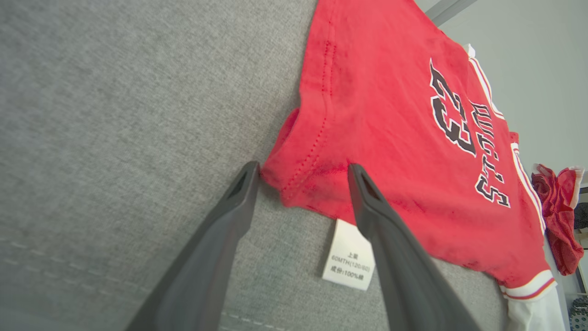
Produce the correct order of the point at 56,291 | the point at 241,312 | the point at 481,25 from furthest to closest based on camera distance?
the point at 481,25, the point at 241,312, the point at 56,291

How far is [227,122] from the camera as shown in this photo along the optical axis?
0.325ft

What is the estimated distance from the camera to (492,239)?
19.3 centimetres

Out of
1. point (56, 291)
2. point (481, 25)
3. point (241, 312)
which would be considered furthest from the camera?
point (481, 25)

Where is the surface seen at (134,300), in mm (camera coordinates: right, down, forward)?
(-58, 52, 79)

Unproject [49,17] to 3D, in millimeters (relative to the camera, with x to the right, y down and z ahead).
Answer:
(-86, -50, 73)

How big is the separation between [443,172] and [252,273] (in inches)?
6.60

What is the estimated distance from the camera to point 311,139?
0.101 metres

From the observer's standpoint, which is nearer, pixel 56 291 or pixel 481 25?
pixel 56 291

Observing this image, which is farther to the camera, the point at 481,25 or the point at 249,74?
the point at 481,25

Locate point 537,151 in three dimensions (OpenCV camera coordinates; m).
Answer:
(0.973, -0.023, 0.843)

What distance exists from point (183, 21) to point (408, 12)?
0.251 m

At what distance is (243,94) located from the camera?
106 mm

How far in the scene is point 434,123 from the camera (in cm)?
19.3

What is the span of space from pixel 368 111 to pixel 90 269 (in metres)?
0.155

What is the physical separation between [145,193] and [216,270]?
1.65 inches

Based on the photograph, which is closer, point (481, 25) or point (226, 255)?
point (226, 255)

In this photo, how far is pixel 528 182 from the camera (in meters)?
0.286

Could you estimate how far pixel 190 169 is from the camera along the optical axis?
0.294ft

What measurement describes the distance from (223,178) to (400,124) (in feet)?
0.438

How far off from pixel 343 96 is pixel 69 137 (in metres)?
0.117

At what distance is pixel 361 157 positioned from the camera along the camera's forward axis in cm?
13.2

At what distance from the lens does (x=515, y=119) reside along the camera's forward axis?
76.6 centimetres
